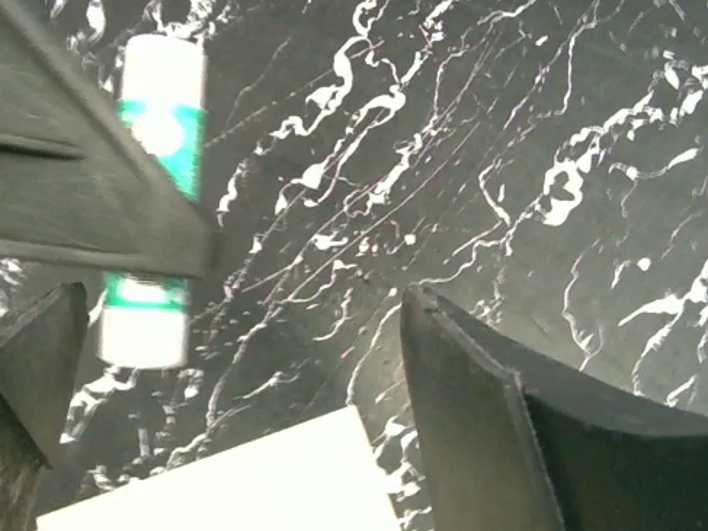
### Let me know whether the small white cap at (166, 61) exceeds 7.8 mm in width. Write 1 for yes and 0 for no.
1

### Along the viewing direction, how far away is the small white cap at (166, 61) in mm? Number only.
143

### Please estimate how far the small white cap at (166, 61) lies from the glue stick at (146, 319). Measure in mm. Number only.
58

